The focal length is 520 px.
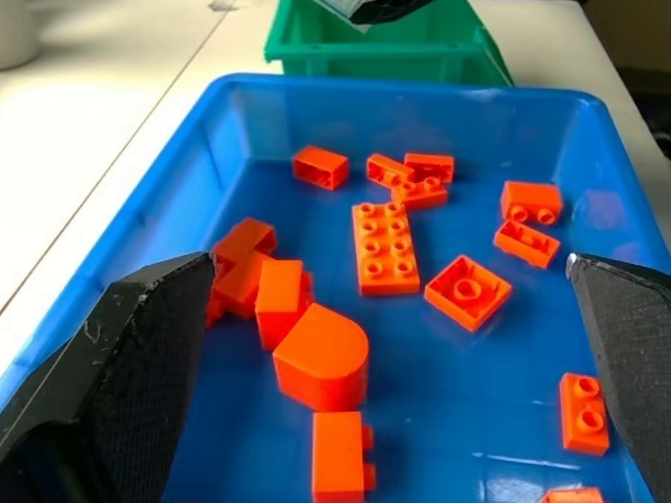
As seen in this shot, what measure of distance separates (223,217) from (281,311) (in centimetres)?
10.6

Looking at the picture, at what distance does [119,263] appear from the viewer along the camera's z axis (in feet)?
0.710

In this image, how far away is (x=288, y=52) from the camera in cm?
30.8

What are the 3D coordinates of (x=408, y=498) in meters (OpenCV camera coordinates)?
(0.027, 0.092, 0.193)

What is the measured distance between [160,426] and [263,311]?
0.150 metres

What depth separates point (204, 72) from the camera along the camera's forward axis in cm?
46.3

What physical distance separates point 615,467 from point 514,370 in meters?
0.052

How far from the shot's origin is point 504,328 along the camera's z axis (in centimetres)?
24.3

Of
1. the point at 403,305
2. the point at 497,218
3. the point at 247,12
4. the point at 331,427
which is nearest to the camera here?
the point at 331,427

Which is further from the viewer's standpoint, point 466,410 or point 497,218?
point 497,218

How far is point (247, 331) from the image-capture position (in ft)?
0.811

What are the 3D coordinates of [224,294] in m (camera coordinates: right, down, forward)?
(-0.053, 0.020, 0.246)

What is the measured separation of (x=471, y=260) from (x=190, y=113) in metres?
0.175

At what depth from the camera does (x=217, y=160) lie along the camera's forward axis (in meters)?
0.304

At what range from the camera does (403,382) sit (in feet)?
0.740

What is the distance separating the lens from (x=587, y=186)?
271 millimetres

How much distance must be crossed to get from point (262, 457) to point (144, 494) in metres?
0.146

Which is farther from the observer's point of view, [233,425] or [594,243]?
[594,243]

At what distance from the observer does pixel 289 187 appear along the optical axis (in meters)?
0.325

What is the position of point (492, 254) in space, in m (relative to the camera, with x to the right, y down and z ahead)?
(0.084, 0.001, 0.276)

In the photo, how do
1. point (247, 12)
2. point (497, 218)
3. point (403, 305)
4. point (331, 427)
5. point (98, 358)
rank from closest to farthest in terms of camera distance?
point (98, 358) → point (331, 427) → point (403, 305) → point (497, 218) → point (247, 12)

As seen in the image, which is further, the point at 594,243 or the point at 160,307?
the point at 594,243

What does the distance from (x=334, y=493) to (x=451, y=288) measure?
0.369ft
